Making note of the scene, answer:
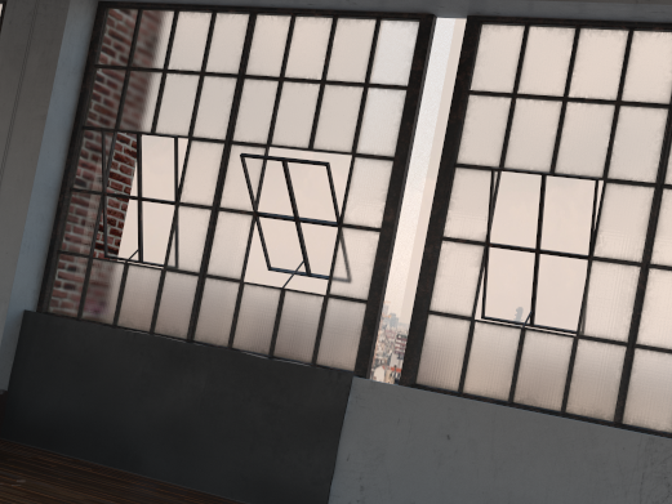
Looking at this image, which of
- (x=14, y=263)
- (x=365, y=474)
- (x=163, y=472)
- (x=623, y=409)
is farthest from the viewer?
(x=14, y=263)

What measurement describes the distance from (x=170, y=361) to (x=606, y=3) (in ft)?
11.2

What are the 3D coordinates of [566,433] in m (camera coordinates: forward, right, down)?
(6.26, 1.26, 1.00)

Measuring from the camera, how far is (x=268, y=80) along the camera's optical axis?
7.56m

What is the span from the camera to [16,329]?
25.7ft

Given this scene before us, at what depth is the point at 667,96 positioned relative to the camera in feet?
21.3

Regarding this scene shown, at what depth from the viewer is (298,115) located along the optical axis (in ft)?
24.4

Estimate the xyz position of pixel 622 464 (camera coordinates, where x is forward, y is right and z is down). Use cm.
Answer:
(611, 153, 114)

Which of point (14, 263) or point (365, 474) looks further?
point (14, 263)

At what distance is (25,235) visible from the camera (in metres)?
7.81

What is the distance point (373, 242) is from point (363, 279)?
0.23 m

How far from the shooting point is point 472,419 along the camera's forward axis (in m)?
6.48

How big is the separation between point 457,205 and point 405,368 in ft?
3.35

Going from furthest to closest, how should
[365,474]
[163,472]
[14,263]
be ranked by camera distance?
[14,263] → [163,472] → [365,474]

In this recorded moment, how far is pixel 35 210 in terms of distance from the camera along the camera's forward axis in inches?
310

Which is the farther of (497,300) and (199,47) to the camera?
(199,47)

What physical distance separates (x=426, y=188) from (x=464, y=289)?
29678 millimetres

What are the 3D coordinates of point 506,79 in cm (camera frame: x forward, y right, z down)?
(689, 101, -103)

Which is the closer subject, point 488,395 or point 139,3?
point 488,395

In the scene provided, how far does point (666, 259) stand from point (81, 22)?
4.34 meters

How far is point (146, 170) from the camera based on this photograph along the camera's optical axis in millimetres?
7766

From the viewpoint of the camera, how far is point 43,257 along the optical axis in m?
8.01

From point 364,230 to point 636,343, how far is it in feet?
5.88
